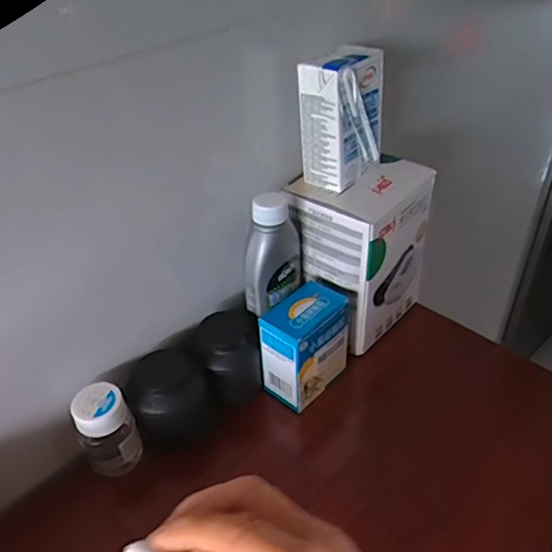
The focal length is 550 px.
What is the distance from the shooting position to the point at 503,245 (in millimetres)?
1320

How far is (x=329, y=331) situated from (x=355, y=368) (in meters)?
0.113

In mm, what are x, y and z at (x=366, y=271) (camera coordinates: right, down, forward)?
(80, -4, 486)

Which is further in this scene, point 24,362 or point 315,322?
point 24,362

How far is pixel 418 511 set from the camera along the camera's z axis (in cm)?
59.7

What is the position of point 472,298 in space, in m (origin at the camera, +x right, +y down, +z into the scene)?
(0.533, 0.060, 1.499)

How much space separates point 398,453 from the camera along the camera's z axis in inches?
23.59

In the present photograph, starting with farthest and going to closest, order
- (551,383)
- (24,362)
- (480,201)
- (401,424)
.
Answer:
(480,201)
(24,362)
(401,424)
(551,383)

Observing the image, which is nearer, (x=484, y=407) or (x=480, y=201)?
(x=484, y=407)

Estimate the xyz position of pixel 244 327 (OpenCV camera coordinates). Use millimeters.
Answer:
(-28, 46, 493)

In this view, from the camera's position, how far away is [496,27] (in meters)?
1.046

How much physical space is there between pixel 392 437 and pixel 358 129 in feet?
1.086

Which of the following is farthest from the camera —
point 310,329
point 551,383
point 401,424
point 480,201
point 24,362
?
point 480,201

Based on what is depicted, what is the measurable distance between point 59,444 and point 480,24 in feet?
3.536

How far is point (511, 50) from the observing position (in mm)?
1048

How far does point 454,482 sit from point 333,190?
331 mm

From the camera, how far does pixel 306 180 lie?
0.505 metres

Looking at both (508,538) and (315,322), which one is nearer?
(315,322)

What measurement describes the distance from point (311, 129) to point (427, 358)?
25.3 centimetres

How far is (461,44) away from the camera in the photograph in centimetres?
117.7

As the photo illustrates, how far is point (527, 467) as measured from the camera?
1.722 ft

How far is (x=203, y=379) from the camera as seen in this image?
477 mm

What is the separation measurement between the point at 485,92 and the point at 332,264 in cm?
90.6
